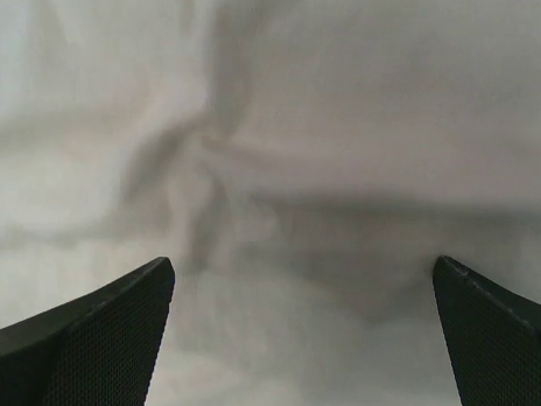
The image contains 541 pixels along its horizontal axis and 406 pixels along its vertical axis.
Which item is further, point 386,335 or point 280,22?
point 386,335

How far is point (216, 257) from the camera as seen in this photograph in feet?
0.575

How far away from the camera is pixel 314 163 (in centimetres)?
15.1

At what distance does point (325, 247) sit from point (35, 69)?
0.124 metres

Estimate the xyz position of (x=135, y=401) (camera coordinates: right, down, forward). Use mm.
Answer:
(-34, 51, 119)

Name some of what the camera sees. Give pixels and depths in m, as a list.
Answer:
- tan cloth (307, 158): 0.151 m

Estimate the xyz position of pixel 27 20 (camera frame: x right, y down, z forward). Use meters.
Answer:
(-0.086, -0.065, 0.169)

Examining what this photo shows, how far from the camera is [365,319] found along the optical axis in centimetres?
16.3

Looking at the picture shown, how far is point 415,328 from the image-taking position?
158 millimetres

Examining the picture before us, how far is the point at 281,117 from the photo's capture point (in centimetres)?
14.9

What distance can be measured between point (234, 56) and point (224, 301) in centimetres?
9.2

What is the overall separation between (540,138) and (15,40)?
181 millimetres

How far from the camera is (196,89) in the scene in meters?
0.156

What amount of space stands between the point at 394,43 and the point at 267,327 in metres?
0.112

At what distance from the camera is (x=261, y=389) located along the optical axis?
0.189m

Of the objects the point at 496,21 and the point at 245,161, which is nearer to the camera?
the point at 496,21

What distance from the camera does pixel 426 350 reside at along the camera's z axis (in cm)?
15.9

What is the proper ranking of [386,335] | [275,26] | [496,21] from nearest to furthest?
[496,21], [275,26], [386,335]
